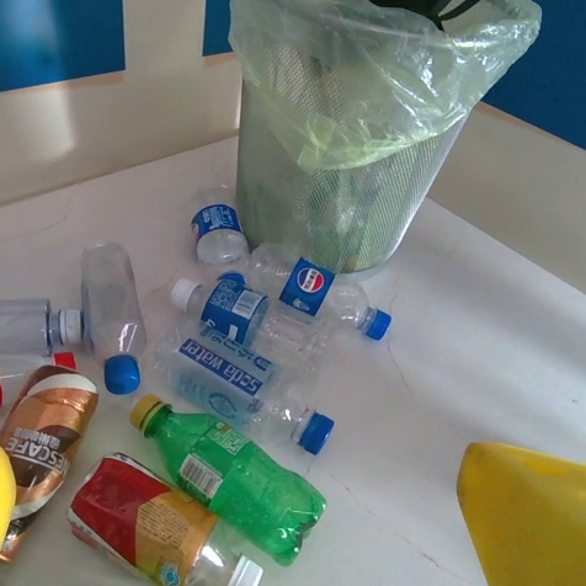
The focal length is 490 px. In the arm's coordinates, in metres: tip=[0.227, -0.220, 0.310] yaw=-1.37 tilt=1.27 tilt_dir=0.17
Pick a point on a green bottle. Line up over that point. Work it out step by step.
Green bottle: at (239, 473)
Spot straight below the gripper: below the image
Error right in the image: about 0.031 m
Error up in the image: about 0.115 m
Image right, in the arm's axes = (cos(yaw), sin(yaw)) = (cos(-1.37), sin(-1.37)) = (0.199, -0.980)
Image up, in the arm's axes = (-sin(yaw), cos(yaw)) = (0.980, 0.199)
Move = error right * image right + error up * image up = 0.031 * (0.199, -0.980) + 0.115 * (0.980, 0.199) = (0.119, -0.007) m
New position = tip + move = (0.227, -0.220) + (0.119, -0.007) = (0.346, -0.227) m
Length of the move = sqrt(0.119^2 + (-0.007)^2) = 0.119 m
Lined up already (within 0.02 m)? 0.119 >= 0.02, so no
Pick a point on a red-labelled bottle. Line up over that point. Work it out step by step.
Red-labelled bottle: at (140, 518)
Spot straight below the gripper: below the image
Error right in the image: about -0.033 m
Error up in the image: about 0.081 m
Image right, in the arm's axes = (cos(yaw), sin(yaw)) = (cos(-1.37), sin(-1.37)) = (0.199, -0.980)
Image up, in the arm's axes = (-sin(yaw), cos(yaw)) = (0.980, 0.199)
Move = error right * image right + error up * image up = -0.033 * (0.199, -0.980) + 0.081 * (0.980, 0.199) = (0.073, 0.048) m
New position = tip + move = (0.227, -0.220) + (0.073, 0.048) = (0.300, -0.172) m
Length of the move = sqrt(0.073^2 + 0.048^2) = 0.087 m
Lined up already (within 0.02 m)? 0.087 >= 0.02, so no
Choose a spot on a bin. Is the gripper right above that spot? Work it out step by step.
Bin: at (350, 204)
Spot straight below the gripper: below the image
Error right in the image: about 0.138 m
Error up in the image: about 0.368 m
Image right, in the arm's axes = (cos(yaw), sin(yaw)) = (cos(-1.37), sin(-1.37)) = (0.199, -0.980)
Image up, in the arm's axes = (-sin(yaw), cos(yaw)) = (0.980, 0.199)
Move = error right * image right + error up * image up = 0.138 * (0.199, -0.980) + 0.368 * (0.980, 0.199) = (0.388, -0.062) m
New position = tip + move = (0.227, -0.220) + (0.388, -0.062) = (0.615, -0.282) m
Length of the move = sqrt(0.388^2 + (-0.062)^2) = 0.393 m
Lined up (within 0.02 m)? 0.393 >= 0.02, so no
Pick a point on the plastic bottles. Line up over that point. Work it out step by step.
Plastic bottles: at (233, 313)
Spot straight below the gripper: below the image
Error right in the image: about 0.027 m
Error up in the image: about 0.266 m
Image right, in the arm's axes = (cos(yaw), sin(yaw)) = (cos(-1.37), sin(-1.37)) = (0.199, -0.980)
Image up, in the arm's axes = (-sin(yaw), cos(yaw)) = (0.980, 0.199)
Move = error right * image right + error up * image up = 0.027 * (0.199, -0.980) + 0.266 * (0.980, 0.199) = (0.266, 0.026) m
New position = tip + move = (0.227, -0.220) + (0.266, 0.026) = (0.493, -0.194) m
Length of the move = sqrt(0.266^2 + 0.026^2) = 0.267 m
Lined up already (within 0.02 m)? 0.267 >= 0.02, so no
